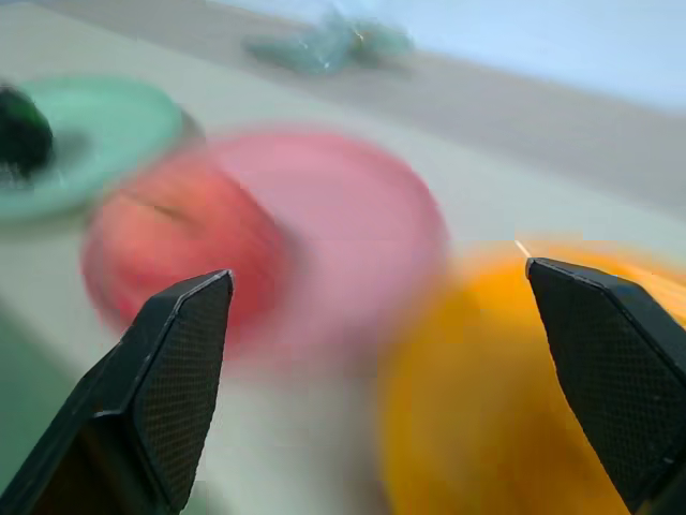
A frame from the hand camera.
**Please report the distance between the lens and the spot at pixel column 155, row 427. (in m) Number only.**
0.062

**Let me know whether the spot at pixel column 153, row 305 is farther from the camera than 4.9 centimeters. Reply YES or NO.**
YES

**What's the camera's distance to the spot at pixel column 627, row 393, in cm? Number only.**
6.8

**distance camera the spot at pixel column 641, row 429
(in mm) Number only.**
65

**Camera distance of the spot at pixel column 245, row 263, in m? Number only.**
0.224

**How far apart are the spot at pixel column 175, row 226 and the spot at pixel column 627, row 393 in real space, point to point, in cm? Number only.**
21.9

